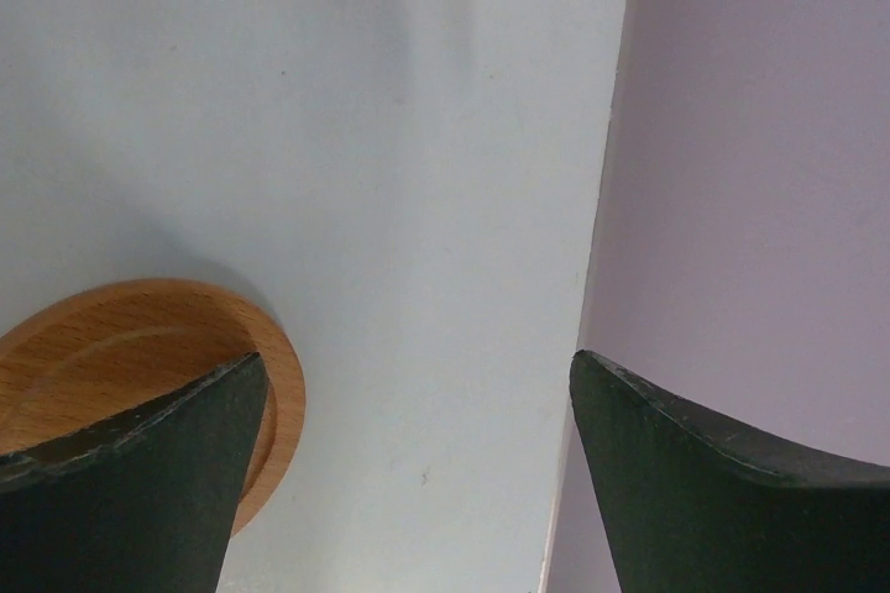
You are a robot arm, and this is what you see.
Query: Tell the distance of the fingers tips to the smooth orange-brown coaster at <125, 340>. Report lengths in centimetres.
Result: Estimated at 7.3 centimetres.
